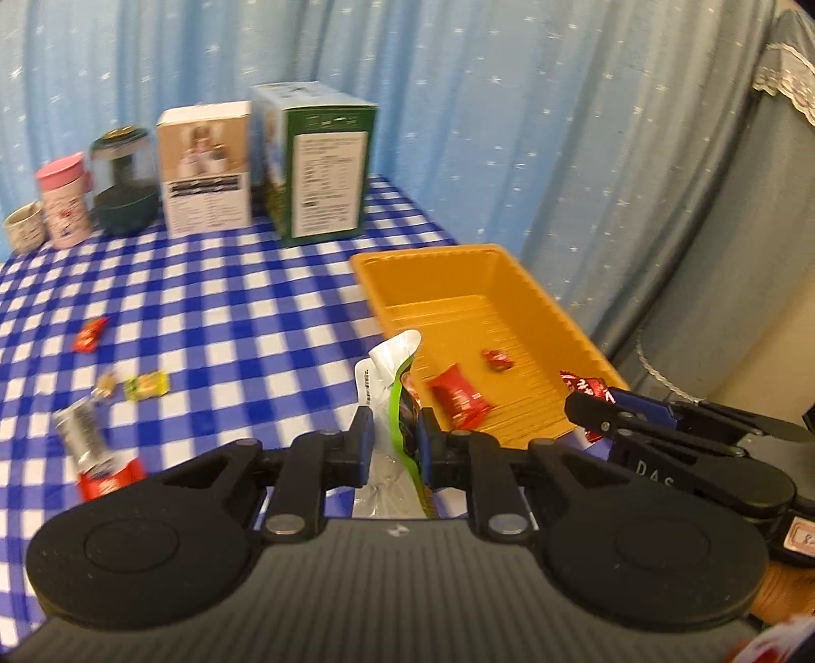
- Depth to the white box @ [207, 171], please. In inches, please.
- 18.2 inches.
- Who's farther from the camera here, the small red candy @ [498, 358] or the green-yellow candy @ [148, 385]?
- The small red candy.
- What is the real-world size of the red packet @ [461, 401] at its longest? In inches, please.
- 2.4 inches.
- closest to cam between the green box @ [326, 174] and the red packet @ [461, 401]?
- The red packet.
